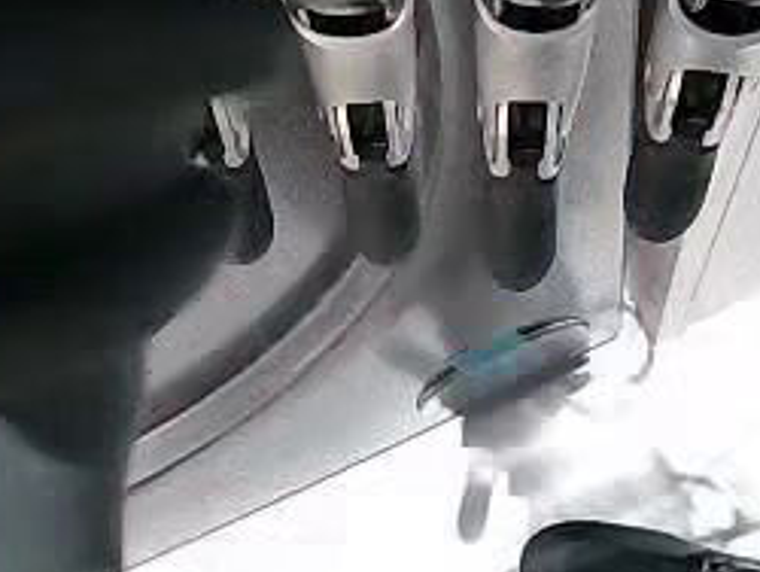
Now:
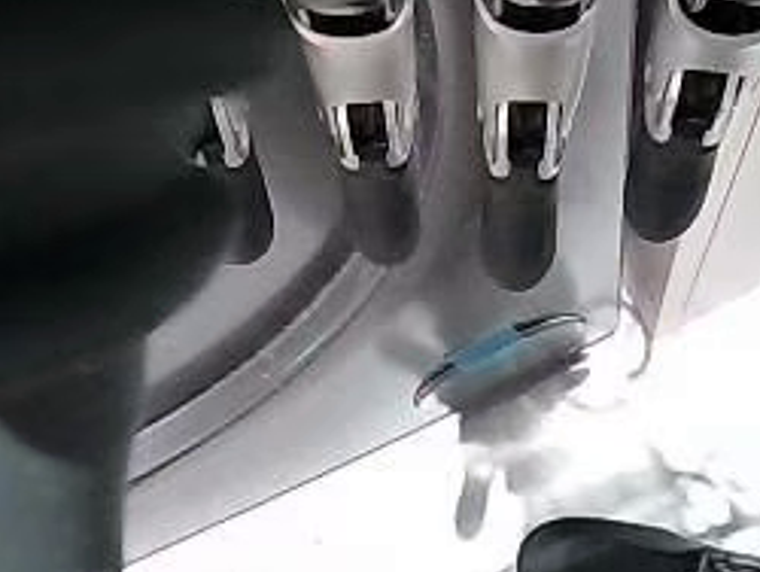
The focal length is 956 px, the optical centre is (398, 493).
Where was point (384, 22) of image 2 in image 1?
on the gripper
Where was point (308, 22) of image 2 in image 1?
on the gripper
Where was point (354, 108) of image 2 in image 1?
on the gripper
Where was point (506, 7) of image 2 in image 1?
on the gripper
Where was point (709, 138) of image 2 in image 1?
on the gripper
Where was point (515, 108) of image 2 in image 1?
on the gripper
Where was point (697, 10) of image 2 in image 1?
on the gripper
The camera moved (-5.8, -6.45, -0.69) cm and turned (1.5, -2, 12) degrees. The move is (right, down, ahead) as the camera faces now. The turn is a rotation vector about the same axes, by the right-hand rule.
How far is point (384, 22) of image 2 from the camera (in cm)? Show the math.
In image 1: it moves with the camera, so can't triangulate
Estimated depth ~ 13.3 cm
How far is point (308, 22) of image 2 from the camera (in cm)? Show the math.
In image 1: it moves with the camera, so can't triangulate
Estimated depth ~ 13.1 cm
